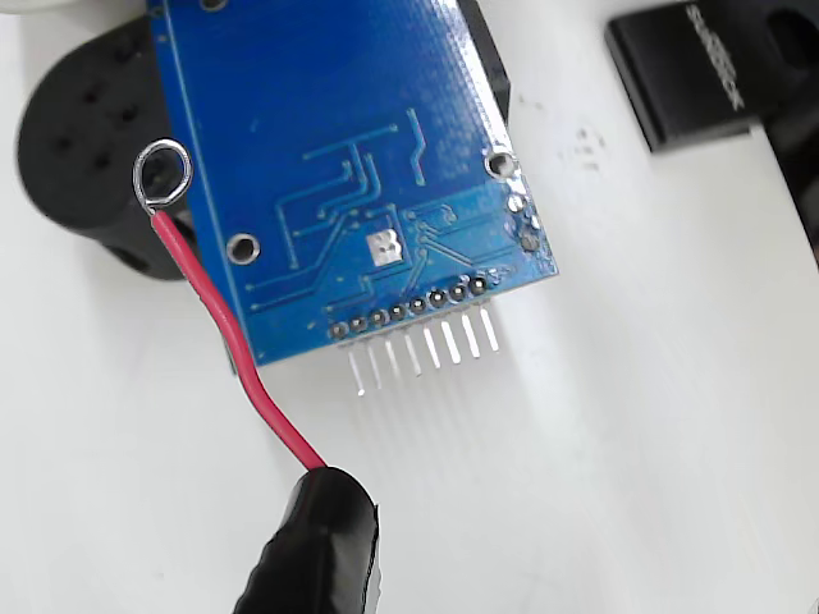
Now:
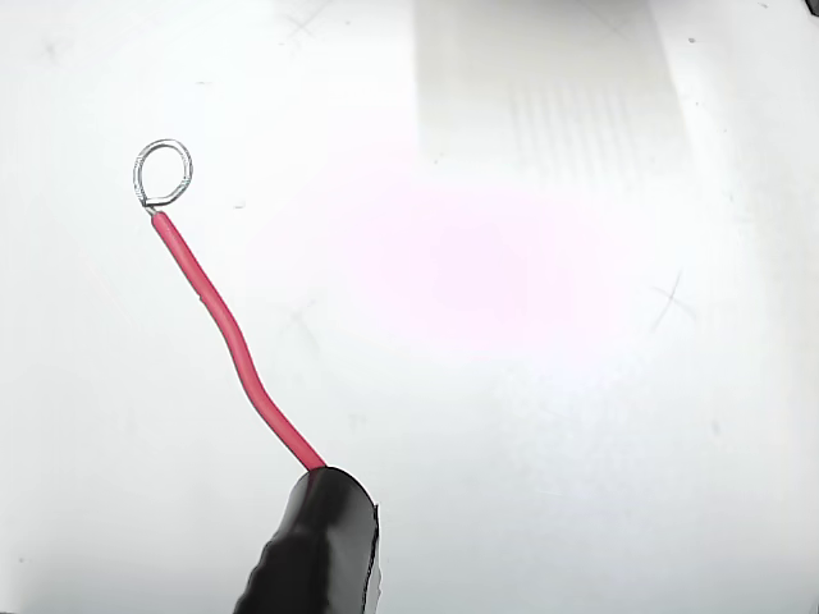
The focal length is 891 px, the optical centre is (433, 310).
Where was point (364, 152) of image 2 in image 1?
[216, 510]
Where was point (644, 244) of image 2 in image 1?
[483, 531]
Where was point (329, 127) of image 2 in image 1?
[178, 489]
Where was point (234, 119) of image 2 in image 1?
[99, 497]
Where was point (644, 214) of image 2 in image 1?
[476, 500]
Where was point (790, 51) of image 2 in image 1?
[600, 223]
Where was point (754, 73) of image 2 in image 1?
[562, 278]
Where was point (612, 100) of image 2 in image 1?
[419, 374]
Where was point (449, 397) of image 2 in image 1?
out of view
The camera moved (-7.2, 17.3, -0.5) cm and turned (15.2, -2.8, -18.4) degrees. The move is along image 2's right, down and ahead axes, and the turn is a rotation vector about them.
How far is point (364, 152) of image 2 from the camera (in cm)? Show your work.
Same point in image 1: (216, 510)
Lens distortion: too large to triangulate
Depth by eye ≈ 28.4 cm
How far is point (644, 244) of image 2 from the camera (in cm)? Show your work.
Same point in image 1: (483, 531)
Lens distortion: small
Corrected for the turn = (483, 531) rotated by (-15.2, 2.8, 18.4) degrees = (413, 816)
Disparity in y = 816 - 244 = 572 px
Pixels from centre = 816 - 310 = 506 px
Depth = (focal length · move down - pixels from centre · move ahead) / disparity = (891 · 17.3 - 506 · (-0.5)) / 572 = (15414.3 - (-253)) / 572 = 15667.3 / 572 = 27.4 cm
